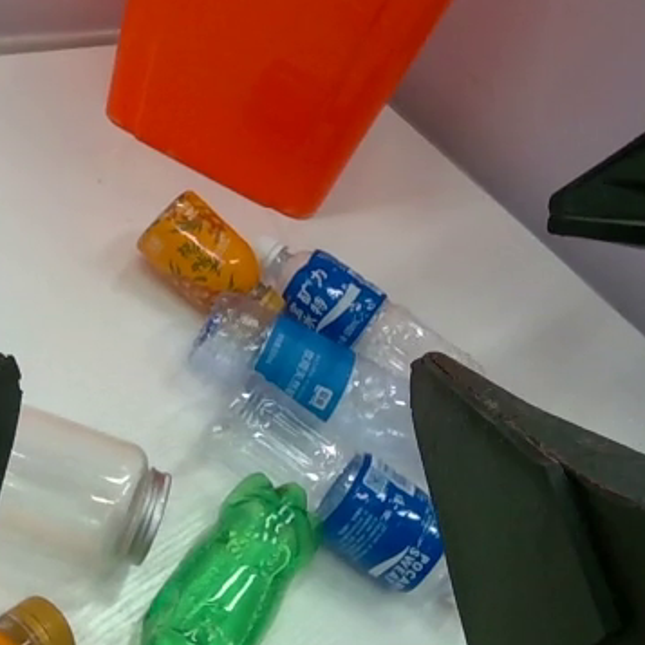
If your gaze crosses the photo side to side and lands on the blue label at x=331, y=299 earlier than the green plastic bottle at x=210, y=615, which edge is it heading toward, right or left?
left
Working leftmost-first in the camera view, which should be grasped before the other, the green plastic bottle at x=210, y=615 or the blue label at x=331, y=299?
the green plastic bottle
If you spun the picture half a turn, which of the blue label at x=331, y=299 or the green plastic bottle at x=210, y=615 would sit higher in the frame?
the green plastic bottle
Reading the picture downward from its upper edge, which comes last, the blue label at x=331, y=299 or the green plastic bottle at x=210, y=615?
the green plastic bottle
